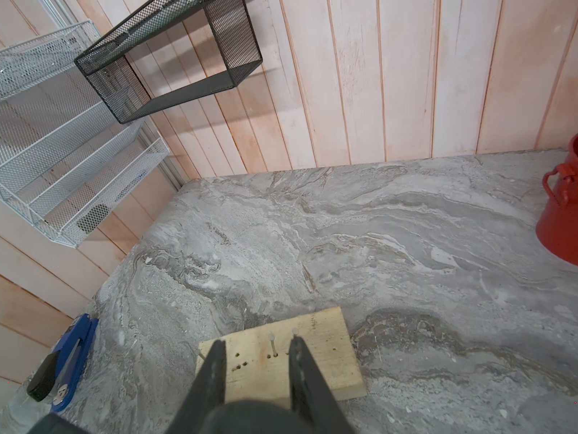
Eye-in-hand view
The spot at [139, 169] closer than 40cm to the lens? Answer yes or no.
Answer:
No.
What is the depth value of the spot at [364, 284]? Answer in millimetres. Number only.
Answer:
372
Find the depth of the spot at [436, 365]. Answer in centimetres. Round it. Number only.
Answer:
29
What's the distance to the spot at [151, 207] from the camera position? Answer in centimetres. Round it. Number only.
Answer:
72
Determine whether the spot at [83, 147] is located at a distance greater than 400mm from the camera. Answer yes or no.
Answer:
Yes.
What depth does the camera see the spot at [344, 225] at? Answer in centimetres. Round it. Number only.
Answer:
46
